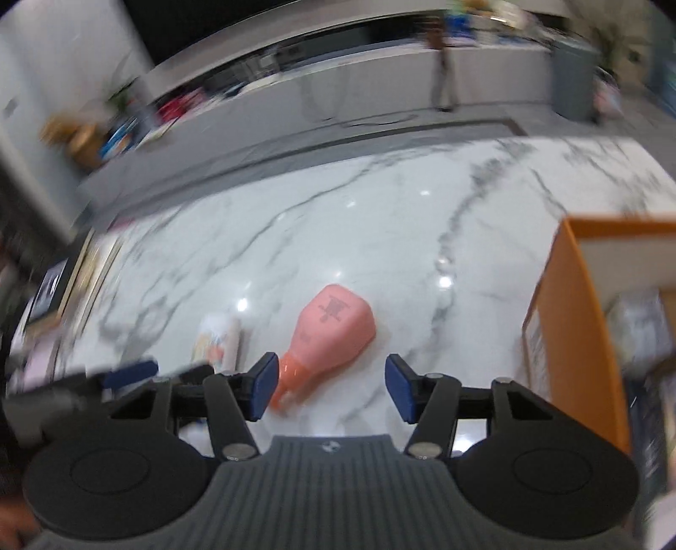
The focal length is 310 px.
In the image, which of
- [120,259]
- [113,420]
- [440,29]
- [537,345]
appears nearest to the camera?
[113,420]

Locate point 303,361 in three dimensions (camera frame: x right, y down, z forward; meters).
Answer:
(-0.021, 0.053, 0.214)

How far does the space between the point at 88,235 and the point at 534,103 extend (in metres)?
1.880

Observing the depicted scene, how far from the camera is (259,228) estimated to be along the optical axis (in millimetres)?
383

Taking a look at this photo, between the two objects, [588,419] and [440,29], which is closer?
[588,419]

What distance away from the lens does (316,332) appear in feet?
0.711

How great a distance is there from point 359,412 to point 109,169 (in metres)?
2.332

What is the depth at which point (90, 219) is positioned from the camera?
199.4 cm

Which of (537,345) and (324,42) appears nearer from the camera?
(537,345)

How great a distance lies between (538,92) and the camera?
1.148 meters

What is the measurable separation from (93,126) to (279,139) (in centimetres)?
146.5

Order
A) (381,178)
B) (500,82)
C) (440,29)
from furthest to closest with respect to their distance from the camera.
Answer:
1. (500,82)
2. (440,29)
3. (381,178)

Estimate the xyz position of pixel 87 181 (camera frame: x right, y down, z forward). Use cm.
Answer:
(-185.3, -77.5, 175.7)

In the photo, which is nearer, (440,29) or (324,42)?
(440,29)

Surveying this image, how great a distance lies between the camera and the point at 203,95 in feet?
5.110

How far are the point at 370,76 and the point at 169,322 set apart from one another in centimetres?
142.2

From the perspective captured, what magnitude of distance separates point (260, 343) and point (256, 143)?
1579 millimetres

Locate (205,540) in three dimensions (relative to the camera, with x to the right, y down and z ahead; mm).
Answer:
(-19, 38, 33)

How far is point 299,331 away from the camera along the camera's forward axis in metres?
0.224

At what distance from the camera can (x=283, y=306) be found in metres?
0.293

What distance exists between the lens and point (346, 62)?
1.232m

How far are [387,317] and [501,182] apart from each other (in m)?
0.215

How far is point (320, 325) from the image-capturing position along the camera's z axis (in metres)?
0.219
